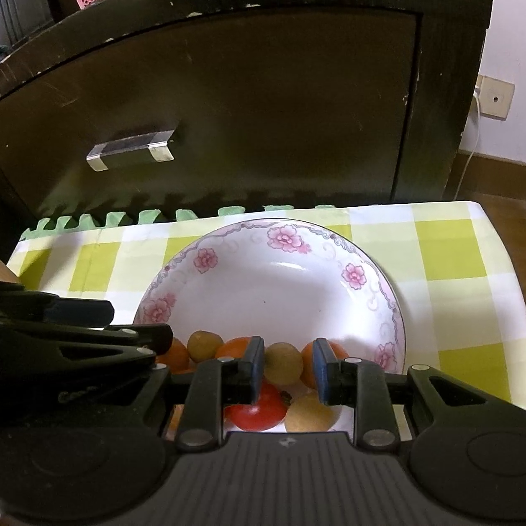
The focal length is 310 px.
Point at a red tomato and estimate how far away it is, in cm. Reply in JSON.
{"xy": [259, 411], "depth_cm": 16.6}
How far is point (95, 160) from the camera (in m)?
0.23
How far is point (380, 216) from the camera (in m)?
0.26
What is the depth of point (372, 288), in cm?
20.1
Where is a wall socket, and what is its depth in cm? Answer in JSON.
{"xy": [493, 101], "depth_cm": 47.1}
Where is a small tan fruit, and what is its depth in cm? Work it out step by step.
Pixel: (282, 361)
Opposite edges: (282, 387), (285, 343)
Apparent size = √((285 - 282)² + (387 - 343)²) = 44 px
Physical size ≈ 2.6 cm
Depth = focal length · physical size / apparent size = 310 · 2.6 / 44 = 18.3 cm
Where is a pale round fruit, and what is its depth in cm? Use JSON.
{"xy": [309, 413], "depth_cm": 16.1}
